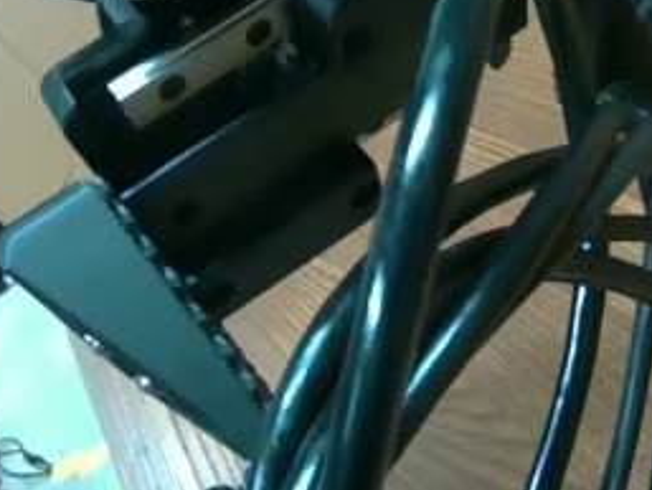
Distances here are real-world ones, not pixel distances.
> distance the spot at pixel (46, 394) and the spot at pixel (457, 463)
Tell me briefly.
Looks like 2.436 meters.
> How far away does the spot at pixel (333, 260) sit from the point where this was shot? Tell me briefly.
About 0.702 meters from the camera.
> Would you say the spot at pixel (209, 186) or the spot at pixel (432, 422) is farther from the camera? Answer in a sentence.
That's the spot at pixel (432, 422).
> Looking at this photo, is the spot at pixel (46, 394) or the spot at pixel (457, 463) farther from where the picture was taken? Answer in a sentence.
The more distant is the spot at pixel (46, 394).
> Depth estimate for the spot at pixel (57, 110), please. Answer in a sentence.
The spot at pixel (57, 110) sits about 0.152 meters away.
> Give me the depth of the spot at pixel (407, 275). Tell me briefly.
About 0.073 meters.
